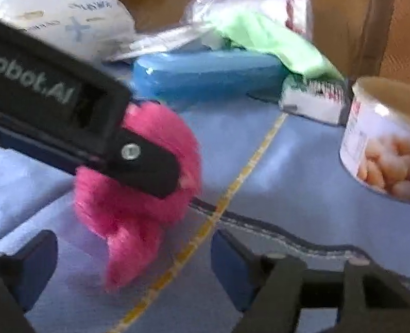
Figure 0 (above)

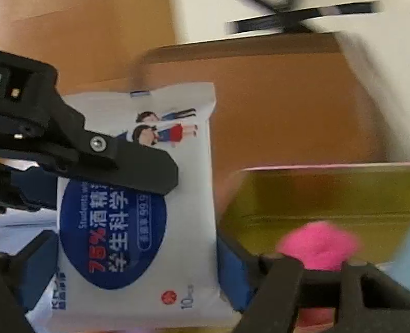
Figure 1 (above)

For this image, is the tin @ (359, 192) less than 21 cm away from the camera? no
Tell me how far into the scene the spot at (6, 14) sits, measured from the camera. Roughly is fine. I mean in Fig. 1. Depth: 47 cm.
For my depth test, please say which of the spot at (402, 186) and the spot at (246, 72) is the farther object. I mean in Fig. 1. The spot at (246, 72) is further away.
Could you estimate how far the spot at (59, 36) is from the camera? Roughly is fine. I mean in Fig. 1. Approximately 48 cm.
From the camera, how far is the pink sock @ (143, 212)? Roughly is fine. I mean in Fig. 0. Depth: 14 cm.
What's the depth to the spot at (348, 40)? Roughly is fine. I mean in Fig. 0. Its depth is about 44 cm.
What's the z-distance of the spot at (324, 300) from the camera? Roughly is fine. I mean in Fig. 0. Roughly 9 cm.
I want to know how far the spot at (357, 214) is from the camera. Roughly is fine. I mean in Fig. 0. It's 19 cm away.
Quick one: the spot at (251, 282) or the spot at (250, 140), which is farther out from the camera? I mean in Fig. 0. It's the spot at (250, 140).
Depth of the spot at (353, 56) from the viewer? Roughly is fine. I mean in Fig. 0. Close to 44 cm.
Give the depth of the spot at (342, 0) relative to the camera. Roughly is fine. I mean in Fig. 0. The spot at (342, 0) sits about 42 cm away.
